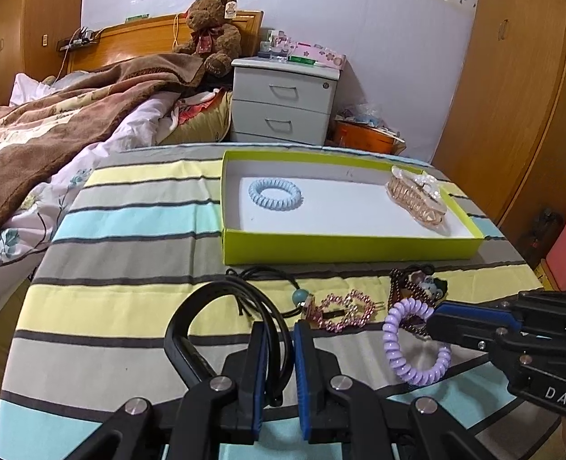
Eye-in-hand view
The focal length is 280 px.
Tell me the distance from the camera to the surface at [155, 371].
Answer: approx. 13.8 centimetres
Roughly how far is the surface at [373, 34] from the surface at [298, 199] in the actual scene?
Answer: approx. 134.1 centimetres
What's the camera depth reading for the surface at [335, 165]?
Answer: approx. 34.1 centimetres
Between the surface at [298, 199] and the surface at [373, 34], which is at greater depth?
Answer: the surface at [373, 34]
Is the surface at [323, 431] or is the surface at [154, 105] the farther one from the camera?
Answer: the surface at [154, 105]
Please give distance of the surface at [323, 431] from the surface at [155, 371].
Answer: approx. 12.2 centimetres
